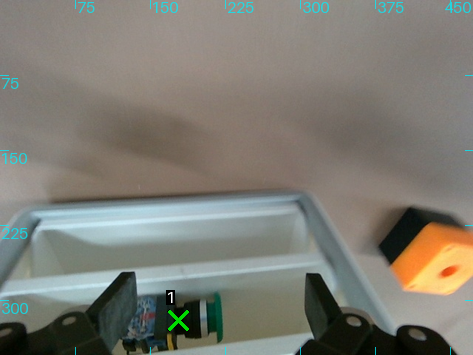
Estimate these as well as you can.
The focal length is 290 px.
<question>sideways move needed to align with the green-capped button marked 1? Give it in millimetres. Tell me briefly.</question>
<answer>Approximately 37 millimeters to the left.</answer>
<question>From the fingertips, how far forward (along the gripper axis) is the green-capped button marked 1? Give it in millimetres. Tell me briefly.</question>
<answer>It's 56 millimeters.</answer>
